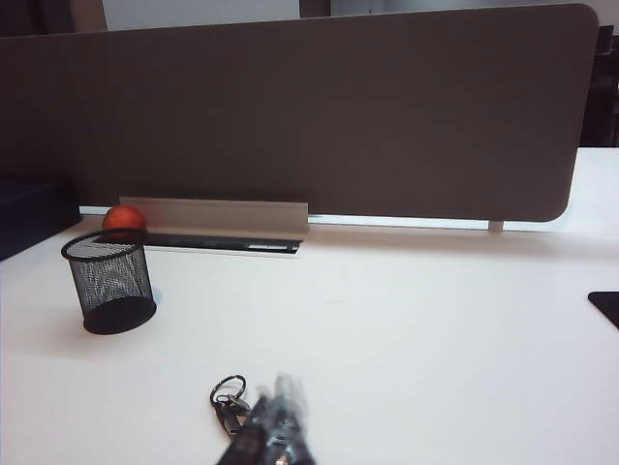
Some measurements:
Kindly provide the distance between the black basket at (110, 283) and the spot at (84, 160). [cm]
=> Straight line: 46.5 cm.
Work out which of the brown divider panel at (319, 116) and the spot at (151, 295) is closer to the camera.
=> The spot at (151, 295), it seems.
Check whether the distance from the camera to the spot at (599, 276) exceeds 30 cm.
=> Yes
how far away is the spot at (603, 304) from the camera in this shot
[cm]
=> Roughly 52.4 cm from the viewpoint.
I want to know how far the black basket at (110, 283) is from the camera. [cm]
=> That's 50.0 cm.
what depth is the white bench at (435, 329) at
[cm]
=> Roughly 49.4 cm.
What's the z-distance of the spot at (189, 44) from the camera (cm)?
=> Around 72.6 cm.
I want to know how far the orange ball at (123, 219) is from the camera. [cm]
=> The camera is 78.0 cm from the orange ball at (123, 219).
